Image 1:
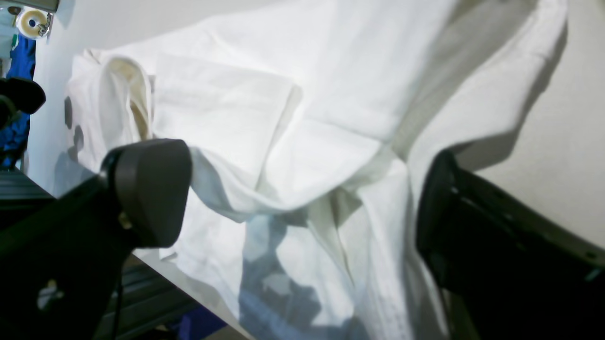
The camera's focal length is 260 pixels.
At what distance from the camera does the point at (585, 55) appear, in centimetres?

Close to 7.6 cm.

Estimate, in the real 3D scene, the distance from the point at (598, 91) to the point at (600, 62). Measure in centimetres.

Around 0.9 cm.

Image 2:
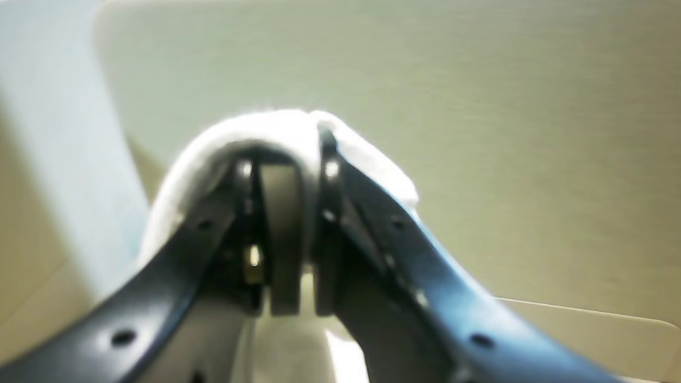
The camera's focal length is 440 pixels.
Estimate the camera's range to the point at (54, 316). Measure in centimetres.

Its depth is about 58.2 cm.

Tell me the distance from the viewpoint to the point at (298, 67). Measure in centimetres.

The depth is 42.0 cm.

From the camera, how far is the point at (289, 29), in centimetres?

That's 40.4 cm.

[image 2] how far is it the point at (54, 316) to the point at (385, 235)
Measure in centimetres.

65.7 cm or so.

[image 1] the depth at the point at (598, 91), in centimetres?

Close to 7.4 cm.

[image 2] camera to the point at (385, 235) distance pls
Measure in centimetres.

Roughly 8.0 cm.

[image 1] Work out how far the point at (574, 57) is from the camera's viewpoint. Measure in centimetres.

Maybe 7.7 cm.

